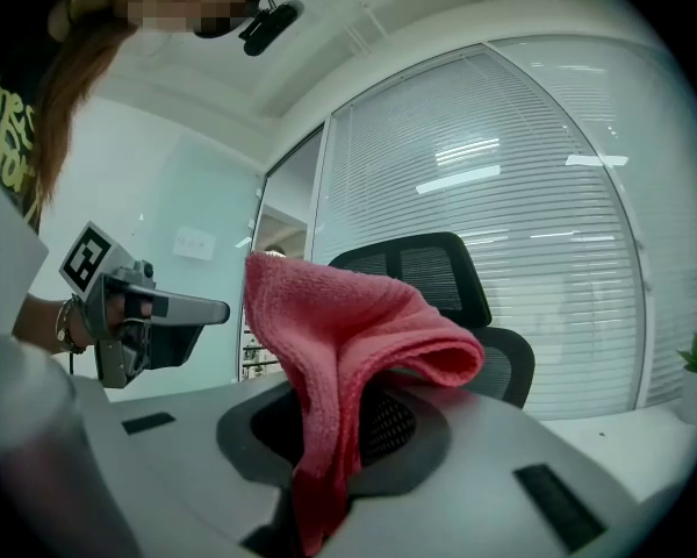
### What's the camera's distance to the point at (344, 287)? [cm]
approx. 8.6 centimeters

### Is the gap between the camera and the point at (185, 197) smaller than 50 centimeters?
no

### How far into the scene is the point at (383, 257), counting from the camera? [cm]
approx. 37.0 centimeters

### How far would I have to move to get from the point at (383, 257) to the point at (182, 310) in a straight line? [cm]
approx. 34.6 centimeters

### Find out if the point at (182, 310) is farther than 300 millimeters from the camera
no

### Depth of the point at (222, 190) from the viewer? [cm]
approx. 124.0 centimeters

